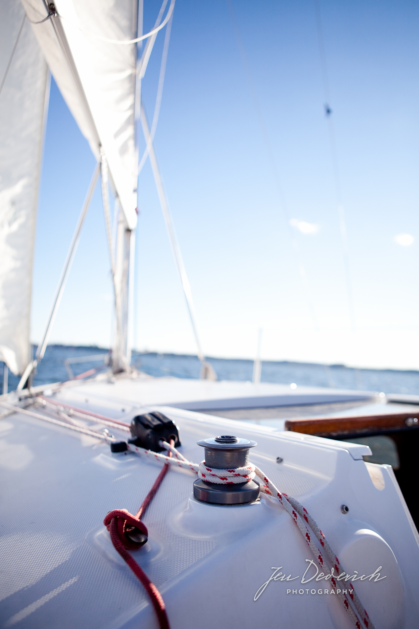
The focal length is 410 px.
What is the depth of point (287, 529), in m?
0.592
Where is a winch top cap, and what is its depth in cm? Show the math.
Position in the image: (226, 443)
Opposite edges: (196, 442), (257, 444)
Size in the image = √((257 - 196)² + (444 - 442)²) = 61 px
Real size ≈ 9.3 cm
Depth = focal length · real size / size in the image = 410 · 9.3 / 61 = 62.5 cm
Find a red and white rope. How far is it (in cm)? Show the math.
Position in the image: (164, 457)
Opposite edges: (127, 445), (198, 468)
Size in the image = √((198 - 127)² + (468 - 445)²) = 75 px
Real size ≈ 14.1 cm
Depth = focal length · real size / size in the image = 410 · 14.1 / 75 = 77.1 cm
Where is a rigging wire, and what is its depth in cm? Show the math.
Position in the image: (174, 246)
Opposite edges: (142, 104), (208, 378)
Size in the image = √((208 - 142)² + (378 - 104)²) = 282 px
Real size ≈ 183.0 cm
Depth = focal length · real size / size in the image = 410 · 183.0 / 282 = 266.1 cm
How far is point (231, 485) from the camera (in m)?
0.637
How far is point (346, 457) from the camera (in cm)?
74.1
